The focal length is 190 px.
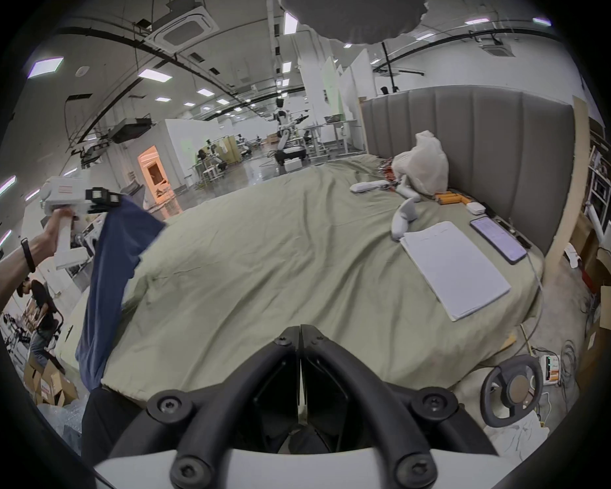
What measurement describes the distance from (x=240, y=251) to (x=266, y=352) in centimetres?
45.1

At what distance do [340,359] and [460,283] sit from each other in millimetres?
301

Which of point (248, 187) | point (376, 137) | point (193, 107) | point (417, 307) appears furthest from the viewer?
point (193, 107)

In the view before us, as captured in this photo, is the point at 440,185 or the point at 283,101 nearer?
the point at 440,185

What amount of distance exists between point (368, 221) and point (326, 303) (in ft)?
0.855

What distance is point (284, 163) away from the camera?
3.475 m

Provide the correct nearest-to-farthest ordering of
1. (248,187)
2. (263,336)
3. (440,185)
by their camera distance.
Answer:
(263,336) < (440,185) < (248,187)

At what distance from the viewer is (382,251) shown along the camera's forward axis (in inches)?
14.22

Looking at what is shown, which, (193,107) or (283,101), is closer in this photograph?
(283,101)

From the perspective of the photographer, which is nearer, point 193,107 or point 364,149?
point 364,149

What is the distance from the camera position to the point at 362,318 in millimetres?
255

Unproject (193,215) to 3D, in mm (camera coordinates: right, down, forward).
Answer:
(-650, -169, 950)

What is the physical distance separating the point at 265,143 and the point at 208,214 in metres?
6.778

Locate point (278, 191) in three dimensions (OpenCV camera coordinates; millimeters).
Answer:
(-128, -251, 853)

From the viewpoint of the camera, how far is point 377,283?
0.986ft

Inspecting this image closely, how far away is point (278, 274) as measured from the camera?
0.381m

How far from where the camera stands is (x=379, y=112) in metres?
0.753

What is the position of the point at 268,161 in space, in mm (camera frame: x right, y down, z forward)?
(-1076, -2433, 5083)

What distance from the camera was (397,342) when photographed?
8.24 inches

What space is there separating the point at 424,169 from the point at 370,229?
26.5cm

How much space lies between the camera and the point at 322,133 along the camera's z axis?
14.656 feet

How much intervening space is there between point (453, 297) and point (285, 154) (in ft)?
13.574

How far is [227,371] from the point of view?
0.225 meters
